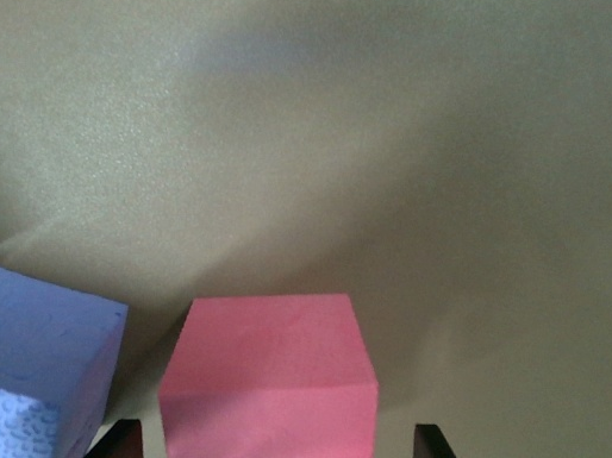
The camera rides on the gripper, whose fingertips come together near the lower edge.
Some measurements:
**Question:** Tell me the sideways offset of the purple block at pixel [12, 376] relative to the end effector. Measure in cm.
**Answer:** 7.0 cm left

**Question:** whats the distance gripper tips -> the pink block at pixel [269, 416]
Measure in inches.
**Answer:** about 1.8 in

